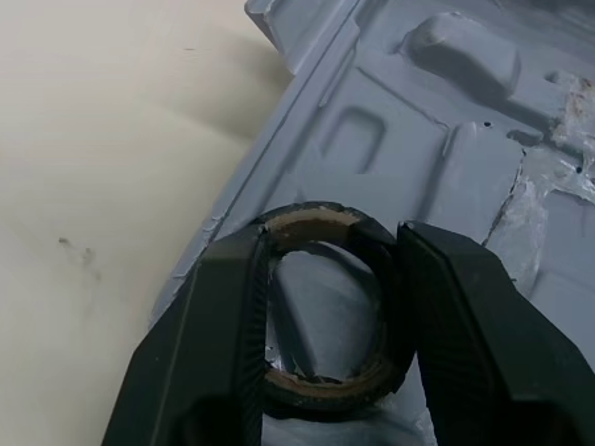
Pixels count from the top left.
What is the depth value of the spot at pixel column 281, row 206, in centimetres? -> 12.0
What is the depth value of the spot at pixel column 430, row 13, in centimetres? -> 17.7
What is the depth value of the spot at pixel column 275, row 177, in centimetres? -> 12.2
What is the depth value of the spot at pixel column 410, row 366, in centimetres? -> 10.4
What is the depth value of the spot at pixel column 83, row 317, in centimetres? -> 11.5
What is the depth value of the spot at pixel column 40, row 309, in centimetres? -> 11.5
